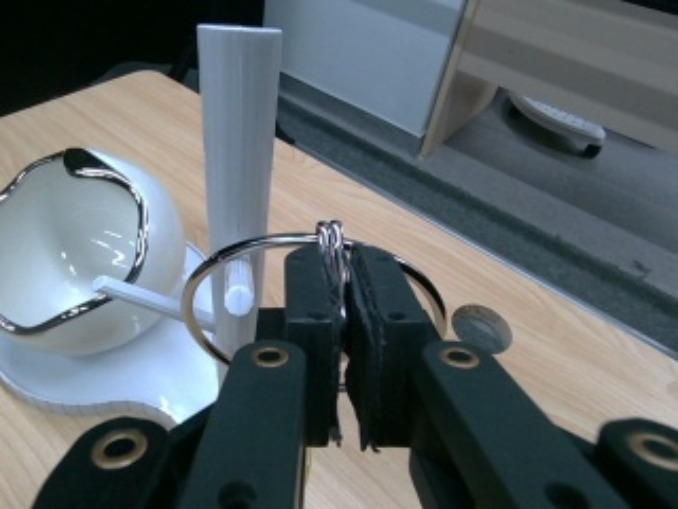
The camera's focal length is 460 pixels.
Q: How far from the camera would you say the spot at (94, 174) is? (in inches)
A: ~10.3 inches
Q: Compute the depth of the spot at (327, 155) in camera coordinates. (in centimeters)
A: ~160.5 centimeters
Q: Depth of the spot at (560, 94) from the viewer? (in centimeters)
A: ~128.6 centimeters
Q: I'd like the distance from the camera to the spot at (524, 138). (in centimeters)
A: ~179.6 centimeters
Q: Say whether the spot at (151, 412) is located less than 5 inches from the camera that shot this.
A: No
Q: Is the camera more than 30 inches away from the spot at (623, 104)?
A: Yes
